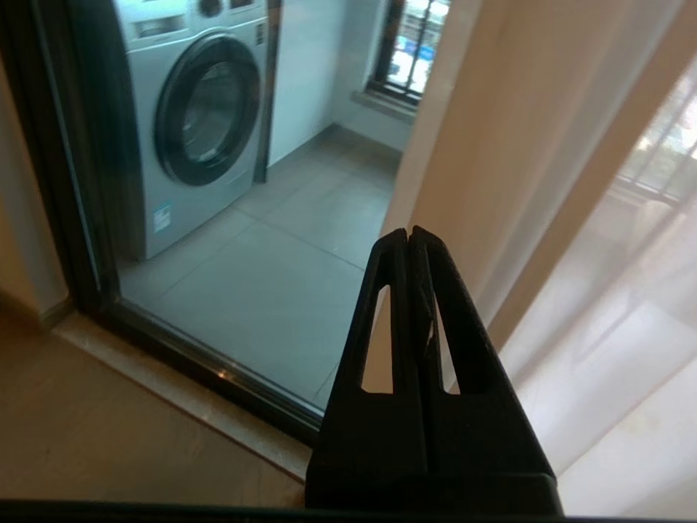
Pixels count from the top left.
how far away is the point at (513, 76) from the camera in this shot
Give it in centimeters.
41.4 centimeters.
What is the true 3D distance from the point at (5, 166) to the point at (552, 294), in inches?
43.2 inches.
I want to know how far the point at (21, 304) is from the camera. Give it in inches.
49.8 inches.
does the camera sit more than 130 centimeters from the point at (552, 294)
Nope.
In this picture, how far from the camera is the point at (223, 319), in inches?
53.8 inches.
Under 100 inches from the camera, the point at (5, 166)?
Yep.
